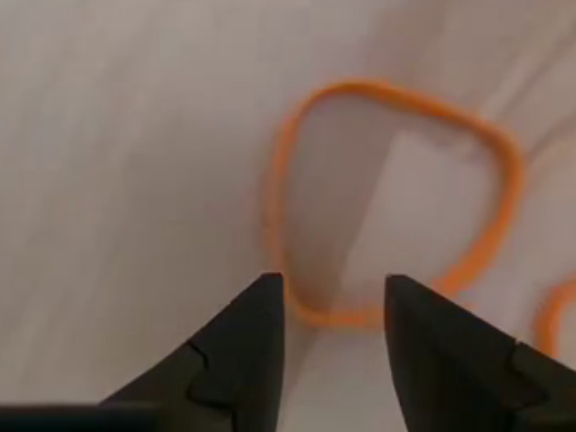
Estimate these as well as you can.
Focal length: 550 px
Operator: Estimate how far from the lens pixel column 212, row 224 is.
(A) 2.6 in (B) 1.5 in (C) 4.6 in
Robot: C
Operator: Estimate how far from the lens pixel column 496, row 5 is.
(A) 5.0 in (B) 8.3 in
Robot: A
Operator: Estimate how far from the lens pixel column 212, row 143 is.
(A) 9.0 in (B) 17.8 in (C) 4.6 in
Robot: C
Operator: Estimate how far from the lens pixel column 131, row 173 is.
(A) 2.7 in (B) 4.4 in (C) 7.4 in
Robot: B
